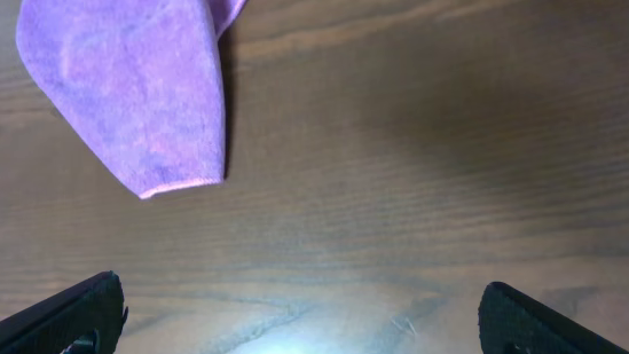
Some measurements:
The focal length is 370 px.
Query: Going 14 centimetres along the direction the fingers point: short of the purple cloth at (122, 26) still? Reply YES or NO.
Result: YES
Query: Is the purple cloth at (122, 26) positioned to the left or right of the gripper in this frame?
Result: left
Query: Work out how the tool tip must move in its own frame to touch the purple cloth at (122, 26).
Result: 16.1 centimetres to the left / 5.3 centimetres up / 28.1 centimetres forward
